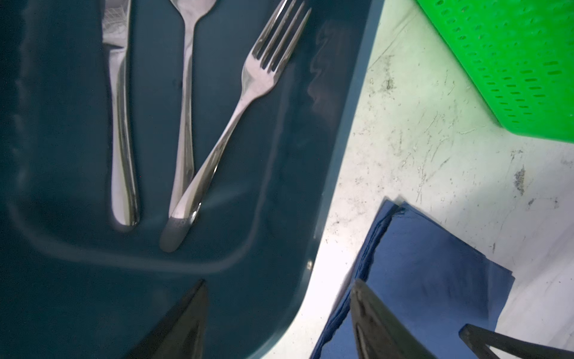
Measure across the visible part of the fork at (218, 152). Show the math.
True size ≈ 16.7 cm
Opposite edges: (167, 252), (289, 16)
Size in pixels = sqrt((289 - 167)^2 + (252 - 16)^2) = 266 px
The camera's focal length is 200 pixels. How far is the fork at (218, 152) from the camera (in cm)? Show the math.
Distance = focal length * true size / size in pixels = 200 * 16.7 / 266 = 12.6 cm
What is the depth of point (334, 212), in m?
0.164
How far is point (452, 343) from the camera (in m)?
0.215
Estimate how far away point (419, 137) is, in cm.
17.3
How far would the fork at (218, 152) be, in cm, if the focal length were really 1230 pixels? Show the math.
Distance = focal length * true size / size in pixels = 1230 * 16.7 / 266 = 77.2 cm
